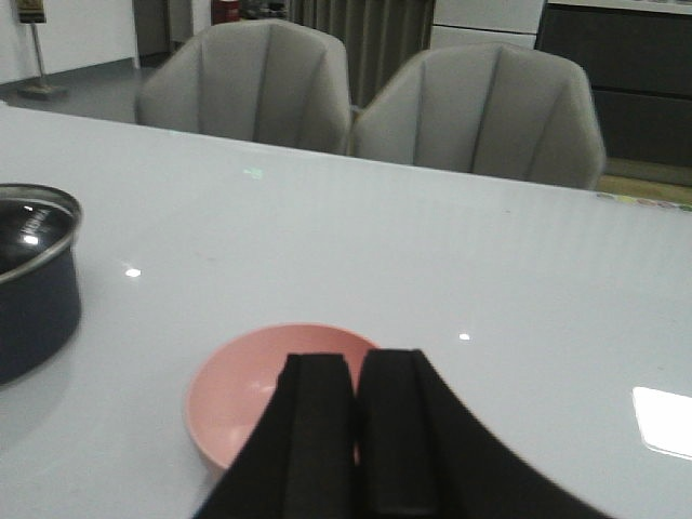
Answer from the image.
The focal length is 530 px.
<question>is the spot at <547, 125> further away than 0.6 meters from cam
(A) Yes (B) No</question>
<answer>(A) Yes</answer>
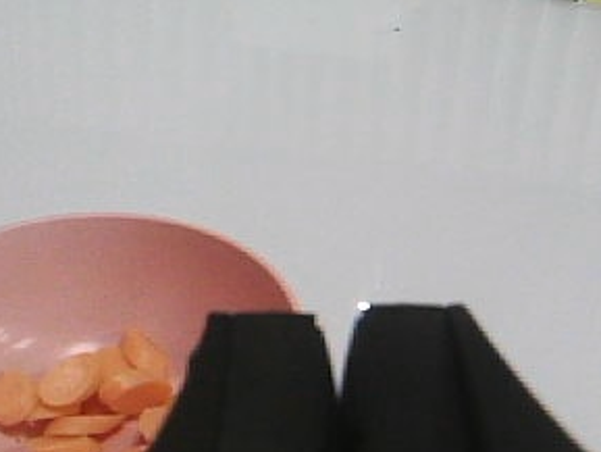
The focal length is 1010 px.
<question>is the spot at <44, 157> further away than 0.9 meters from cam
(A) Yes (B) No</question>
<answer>(B) No</answer>
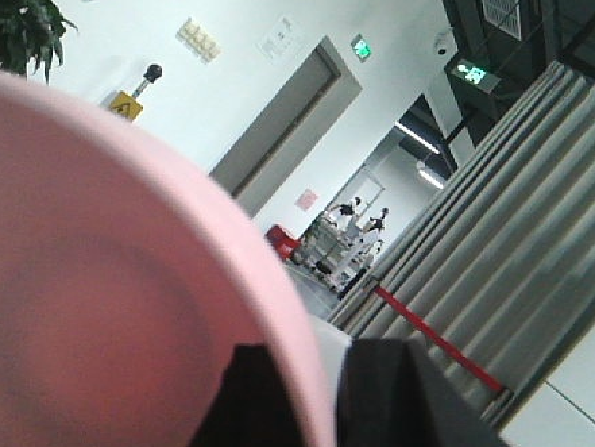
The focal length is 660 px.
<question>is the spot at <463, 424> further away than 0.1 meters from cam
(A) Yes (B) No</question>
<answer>(B) No</answer>
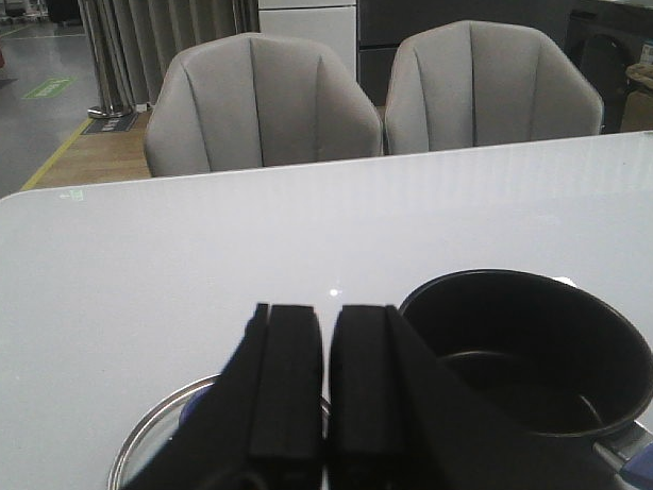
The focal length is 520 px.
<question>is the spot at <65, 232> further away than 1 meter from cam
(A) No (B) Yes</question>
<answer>(A) No</answer>
